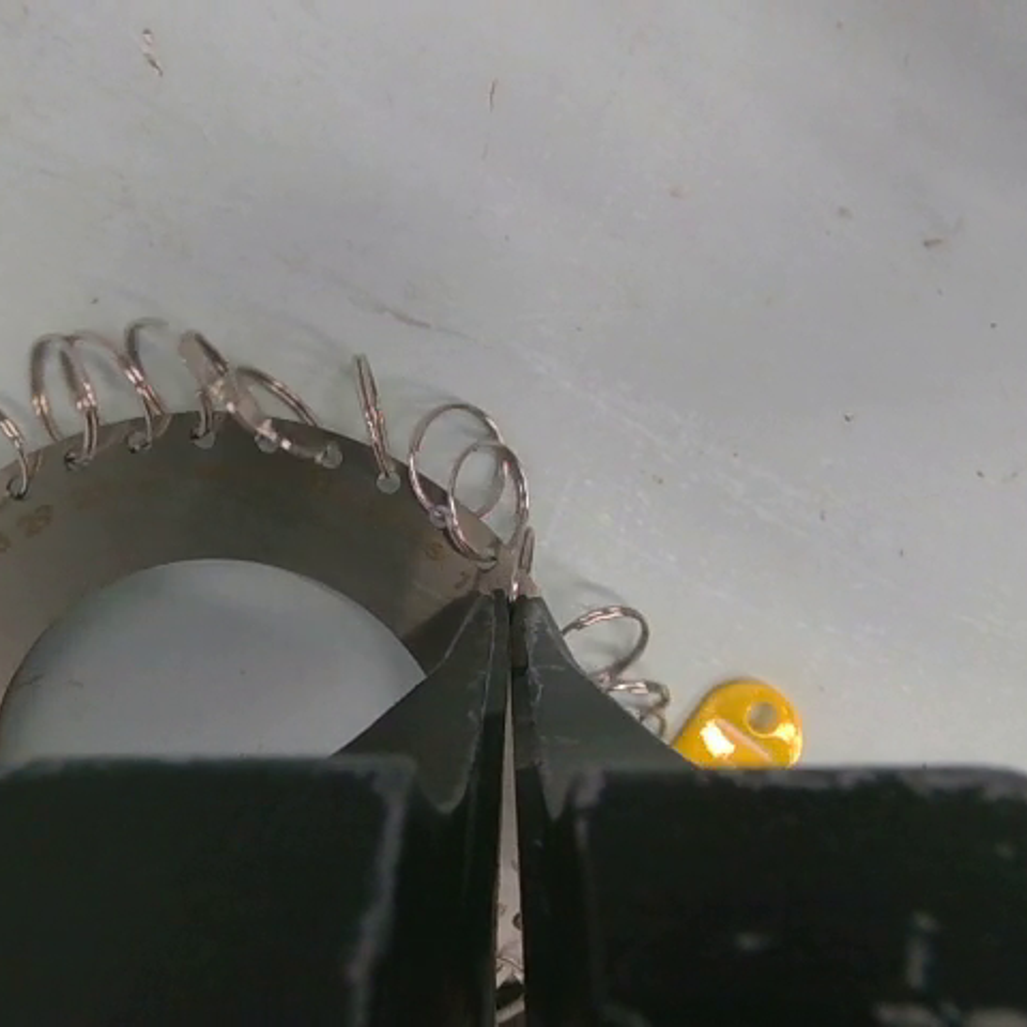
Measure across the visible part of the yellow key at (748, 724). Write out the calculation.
Actual span ~ 2.5 cm
Edges: (685, 724), (799, 724)
Apparent span = 799 - 685 = 114 px
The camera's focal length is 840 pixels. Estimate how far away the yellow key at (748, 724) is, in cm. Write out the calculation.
Distance = focal length * actual span / apparent span = 840 * 2.5 / 114 = 18.4 cm
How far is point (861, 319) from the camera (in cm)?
17.1
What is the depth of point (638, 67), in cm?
16.0
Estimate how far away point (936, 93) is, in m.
0.168
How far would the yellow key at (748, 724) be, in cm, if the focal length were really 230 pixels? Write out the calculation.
Distance = focal length * actual span / apparent span = 230 * 2.5 / 114 = 5.0 cm
